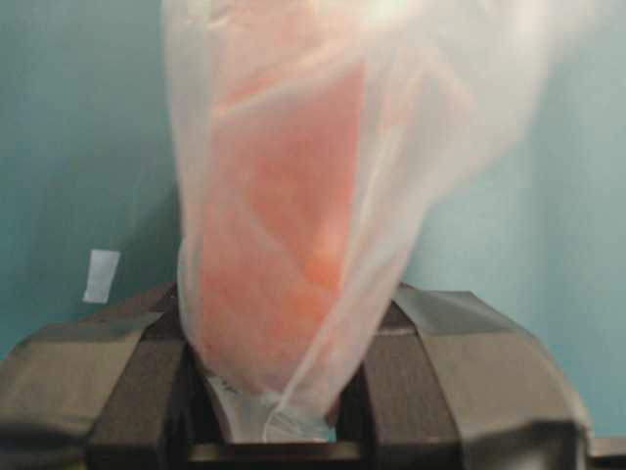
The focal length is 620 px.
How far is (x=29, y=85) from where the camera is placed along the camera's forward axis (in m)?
0.219

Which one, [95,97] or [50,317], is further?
[95,97]

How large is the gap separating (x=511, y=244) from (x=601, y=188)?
0.043 meters

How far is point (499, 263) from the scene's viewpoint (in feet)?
0.660

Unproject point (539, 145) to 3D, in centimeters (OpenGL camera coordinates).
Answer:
(8.6, 3.1, -22.6)

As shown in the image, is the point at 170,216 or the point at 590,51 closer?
the point at 170,216

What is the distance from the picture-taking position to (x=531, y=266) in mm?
201

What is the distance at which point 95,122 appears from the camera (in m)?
0.214

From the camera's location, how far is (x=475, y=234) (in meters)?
0.206

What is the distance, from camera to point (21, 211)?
19.5 centimetres

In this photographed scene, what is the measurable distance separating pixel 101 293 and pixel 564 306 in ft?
0.470

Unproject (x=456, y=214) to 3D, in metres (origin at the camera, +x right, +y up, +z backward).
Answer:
(0.052, 0.005, -0.209)

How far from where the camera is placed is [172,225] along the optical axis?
198 mm

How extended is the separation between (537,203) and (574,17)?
100mm

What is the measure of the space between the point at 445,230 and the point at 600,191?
0.196 feet

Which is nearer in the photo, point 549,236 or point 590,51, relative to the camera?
point 549,236

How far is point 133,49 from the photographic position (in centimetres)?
23.1

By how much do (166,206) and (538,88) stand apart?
0.148 meters

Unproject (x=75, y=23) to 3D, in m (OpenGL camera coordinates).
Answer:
(-0.086, 0.079, -0.235)

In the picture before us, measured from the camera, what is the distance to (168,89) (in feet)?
0.738

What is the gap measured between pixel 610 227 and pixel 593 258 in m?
0.015
